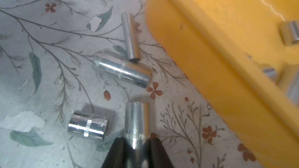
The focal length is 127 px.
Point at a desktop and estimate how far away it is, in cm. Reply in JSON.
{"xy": [15, 80], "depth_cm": 10.9}
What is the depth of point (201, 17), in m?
0.06
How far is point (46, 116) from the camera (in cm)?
10.4
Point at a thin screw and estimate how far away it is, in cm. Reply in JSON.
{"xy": [130, 36], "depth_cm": 12.0}
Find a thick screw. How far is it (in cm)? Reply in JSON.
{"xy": [121, 70], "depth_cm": 10.4}
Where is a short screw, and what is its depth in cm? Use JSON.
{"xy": [87, 126], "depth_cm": 9.0}
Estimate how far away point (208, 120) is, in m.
0.12
